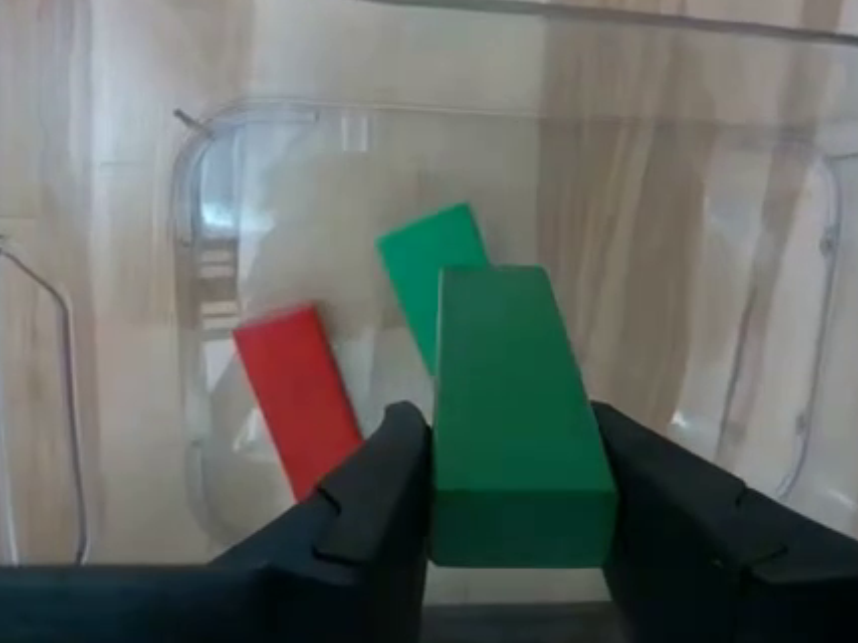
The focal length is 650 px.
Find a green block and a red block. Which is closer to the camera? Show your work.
Green block: at (525, 491), depth ~ 8.3 cm
Red block: at (288, 360), depth ~ 19.6 cm
Compare the depths: 8.3 < 19.6
Closer to the camera: green block
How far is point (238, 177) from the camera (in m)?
0.193
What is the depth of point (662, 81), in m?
0.214
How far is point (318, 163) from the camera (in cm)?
19.7
